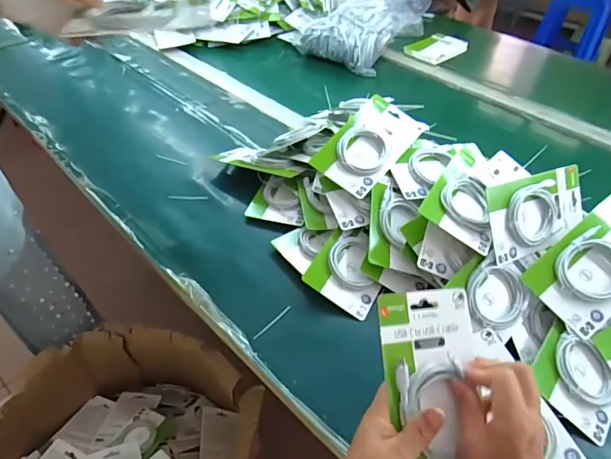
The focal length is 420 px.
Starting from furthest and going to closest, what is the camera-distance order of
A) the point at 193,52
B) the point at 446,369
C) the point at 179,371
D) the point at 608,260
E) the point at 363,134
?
the point at 193,52, the point at 179,371, the point at 363,134, the point at 608,260, the point at 446,369

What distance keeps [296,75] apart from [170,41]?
0.36 meters

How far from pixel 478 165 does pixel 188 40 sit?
919 mm

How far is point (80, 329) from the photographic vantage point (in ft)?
3.12

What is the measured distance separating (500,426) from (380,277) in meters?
0.28

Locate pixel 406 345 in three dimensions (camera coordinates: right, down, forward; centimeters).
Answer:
(9.7, 11.2, 40.9)

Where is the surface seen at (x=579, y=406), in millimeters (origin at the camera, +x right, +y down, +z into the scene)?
(309, 200, 479)

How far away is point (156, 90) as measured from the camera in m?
1.04

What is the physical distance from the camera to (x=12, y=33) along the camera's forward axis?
3.847ft

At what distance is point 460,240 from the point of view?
0.55 m

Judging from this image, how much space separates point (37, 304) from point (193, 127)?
47.7 cm

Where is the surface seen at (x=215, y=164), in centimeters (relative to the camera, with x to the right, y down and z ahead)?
(-17.7, -12.8, 83.0)

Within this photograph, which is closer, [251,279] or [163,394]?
[251,279]

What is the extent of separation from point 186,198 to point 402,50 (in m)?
0.80

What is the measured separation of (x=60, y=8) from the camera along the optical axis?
0.56 metres

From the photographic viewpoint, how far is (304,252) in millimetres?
623

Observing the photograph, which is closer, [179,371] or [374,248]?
[374,248]

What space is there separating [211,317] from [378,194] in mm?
293

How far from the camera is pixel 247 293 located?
0.60 m

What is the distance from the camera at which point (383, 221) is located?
605 mm

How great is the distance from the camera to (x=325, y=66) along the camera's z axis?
123.7cm

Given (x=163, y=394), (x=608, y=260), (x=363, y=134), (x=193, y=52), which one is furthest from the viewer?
(x=193, y=52)

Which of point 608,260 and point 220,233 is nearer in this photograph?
point 608,260
